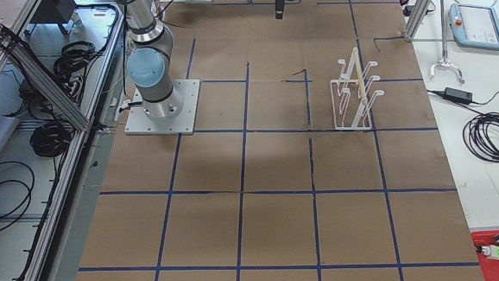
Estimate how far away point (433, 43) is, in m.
1.50
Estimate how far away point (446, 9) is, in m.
1.58
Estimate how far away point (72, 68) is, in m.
2.18
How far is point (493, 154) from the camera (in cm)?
119.4
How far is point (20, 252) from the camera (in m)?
1.62
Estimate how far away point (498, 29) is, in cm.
149.1
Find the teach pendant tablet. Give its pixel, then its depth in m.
(474, 27), 1.517 m
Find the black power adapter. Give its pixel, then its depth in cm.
(453, 92), 132.5 cm
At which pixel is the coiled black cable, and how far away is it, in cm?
(491, 137), 121.8 cm
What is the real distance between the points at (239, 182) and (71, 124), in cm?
142.7
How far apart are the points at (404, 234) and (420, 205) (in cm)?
11.7
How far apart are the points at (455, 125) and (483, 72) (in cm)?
34.6
